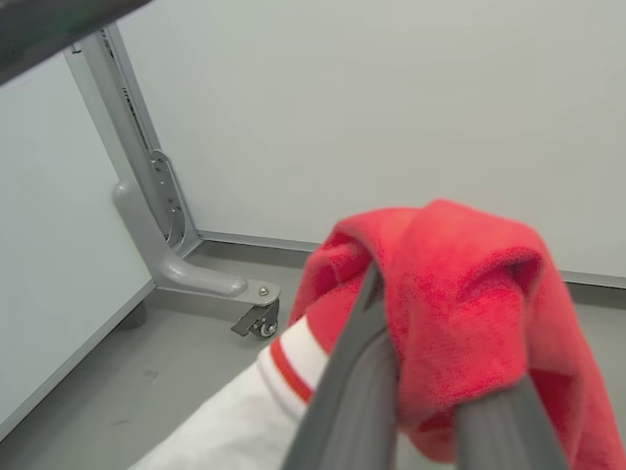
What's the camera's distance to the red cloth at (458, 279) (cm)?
7.3
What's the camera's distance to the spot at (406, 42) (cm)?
58.4
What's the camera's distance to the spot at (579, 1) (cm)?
47.4
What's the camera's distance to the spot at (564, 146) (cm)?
57.3
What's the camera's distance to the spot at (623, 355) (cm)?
63.2
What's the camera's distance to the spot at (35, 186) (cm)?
65.9
